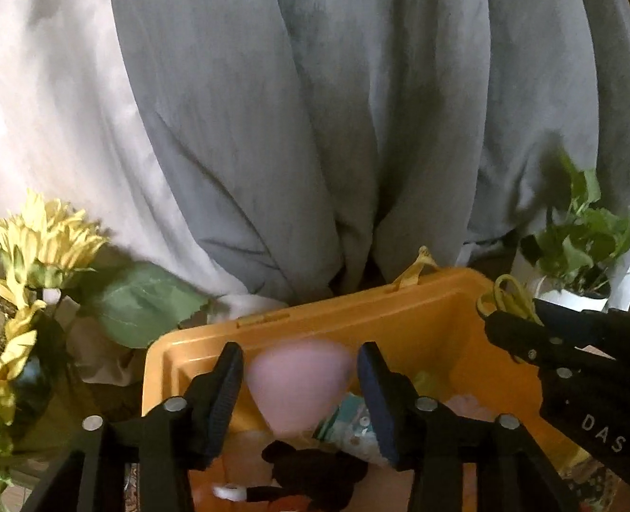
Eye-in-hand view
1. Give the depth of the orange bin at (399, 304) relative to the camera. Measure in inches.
9.3 in, roughly.
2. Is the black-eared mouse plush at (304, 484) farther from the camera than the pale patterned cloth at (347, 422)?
No
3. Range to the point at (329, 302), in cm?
I'd estimate 22.6 cm.
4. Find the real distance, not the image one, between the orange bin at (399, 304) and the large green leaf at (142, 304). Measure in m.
About 0.204 m, straight-line.
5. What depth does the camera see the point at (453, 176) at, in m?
Maybe 0.243 m.
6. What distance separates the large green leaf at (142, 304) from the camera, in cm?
18.6 cm, roughly.
